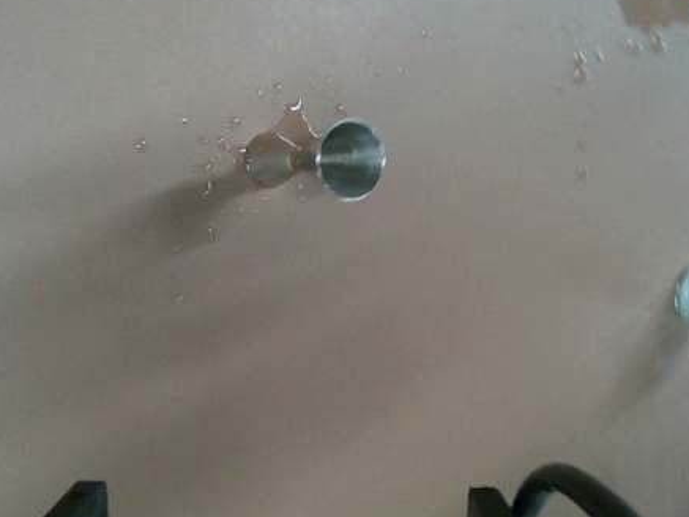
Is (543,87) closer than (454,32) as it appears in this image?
No

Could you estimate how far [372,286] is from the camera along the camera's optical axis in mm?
533

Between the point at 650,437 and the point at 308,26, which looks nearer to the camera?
the point at 308,26

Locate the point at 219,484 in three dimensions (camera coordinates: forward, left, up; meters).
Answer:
(0.480, 0.100, -0.182)

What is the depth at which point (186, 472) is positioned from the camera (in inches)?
18.24

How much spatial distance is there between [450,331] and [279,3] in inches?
12.86

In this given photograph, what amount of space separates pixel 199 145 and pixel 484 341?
13.59 inches

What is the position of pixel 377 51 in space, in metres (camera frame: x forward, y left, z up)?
(0.500, -0.026, 0.167)

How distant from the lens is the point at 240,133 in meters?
0.449

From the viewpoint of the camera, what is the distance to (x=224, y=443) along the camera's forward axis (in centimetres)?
47.8

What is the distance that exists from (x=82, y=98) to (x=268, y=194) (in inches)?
5.73

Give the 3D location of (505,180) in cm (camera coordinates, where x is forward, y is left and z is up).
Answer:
(59.8, -15.5, 7.5)

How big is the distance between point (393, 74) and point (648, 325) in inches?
18.97

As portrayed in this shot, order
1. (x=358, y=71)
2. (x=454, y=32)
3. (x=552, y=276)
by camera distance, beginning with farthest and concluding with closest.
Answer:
(x=552, y=276) → (x=454, y=32) → (x=358, y=71)

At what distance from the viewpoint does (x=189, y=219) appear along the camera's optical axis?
0.438m

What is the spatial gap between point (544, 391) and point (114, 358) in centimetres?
46.7

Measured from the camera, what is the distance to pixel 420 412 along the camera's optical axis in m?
0.584

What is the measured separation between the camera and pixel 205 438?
1.537 ft

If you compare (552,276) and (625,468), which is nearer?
(552,276)

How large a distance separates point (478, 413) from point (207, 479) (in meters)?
0.291

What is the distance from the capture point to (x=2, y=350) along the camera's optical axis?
38.4 cm

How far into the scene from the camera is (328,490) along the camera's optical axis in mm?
539

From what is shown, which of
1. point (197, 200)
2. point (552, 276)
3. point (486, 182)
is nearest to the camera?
point (197, 200)
